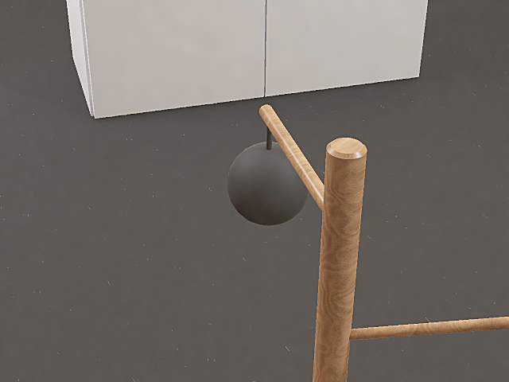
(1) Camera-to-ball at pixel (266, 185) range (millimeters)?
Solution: 551 mm.
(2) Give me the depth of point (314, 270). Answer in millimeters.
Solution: 949 mm.
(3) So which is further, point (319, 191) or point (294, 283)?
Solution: Point (294, 283).
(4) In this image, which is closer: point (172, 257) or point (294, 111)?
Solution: Point (172, 257).
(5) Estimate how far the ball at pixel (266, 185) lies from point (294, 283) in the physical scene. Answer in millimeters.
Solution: 395 mm.
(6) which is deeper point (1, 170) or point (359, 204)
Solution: Point (1, 170).
